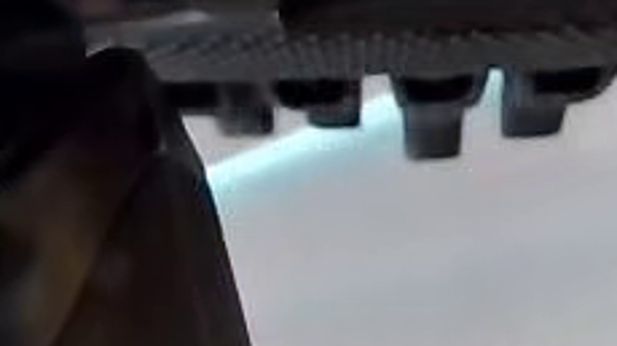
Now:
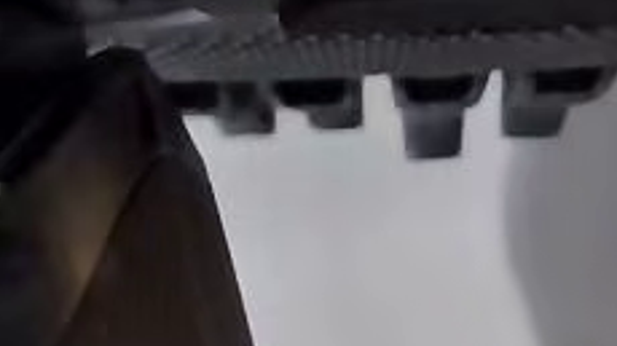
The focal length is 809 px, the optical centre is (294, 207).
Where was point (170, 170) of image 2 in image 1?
on the gripper
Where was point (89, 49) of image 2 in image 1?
on the gripper
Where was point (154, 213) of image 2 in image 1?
on the gripper
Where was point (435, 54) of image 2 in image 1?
on the gripper
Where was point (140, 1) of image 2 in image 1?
on the gripper
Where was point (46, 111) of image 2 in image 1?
on the gripper
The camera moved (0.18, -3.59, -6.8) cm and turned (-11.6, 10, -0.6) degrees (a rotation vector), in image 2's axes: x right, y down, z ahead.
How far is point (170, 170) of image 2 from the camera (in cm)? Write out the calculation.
Same point in image 1: it moves with the camera, so can't triangulate
Depth ≈ 7.7 cm
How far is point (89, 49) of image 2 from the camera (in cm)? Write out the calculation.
Same point in image 1: it moves with the camera, so can't triangulate
Depth ≈ 7.6 cm
